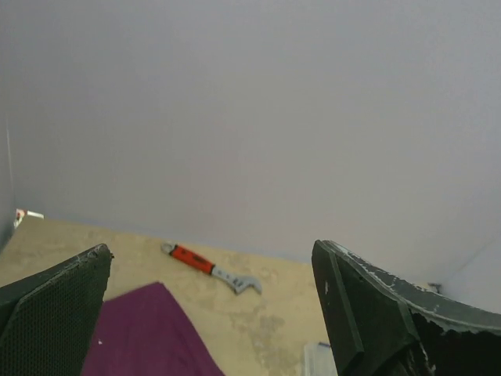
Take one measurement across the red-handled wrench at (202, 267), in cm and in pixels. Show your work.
Actual size ≈ 25.4 cm
Endpoints: (161, 249), (260, 292)
Apparent size = √((260 − 161)² + (292 − 249)²) = 108 px
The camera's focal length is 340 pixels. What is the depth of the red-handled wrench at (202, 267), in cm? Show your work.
Depth = focal length × actual size / apparent size = 340 × 25.4 / 108 = 80.0 cm
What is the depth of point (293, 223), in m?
0.83
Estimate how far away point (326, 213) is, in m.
0.82
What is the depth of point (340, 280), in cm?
11.3
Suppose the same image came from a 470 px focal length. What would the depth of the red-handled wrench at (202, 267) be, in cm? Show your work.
Depth = focal length × actual size / apparent size = 470 × 25.4 / 108 = 110.5 cm
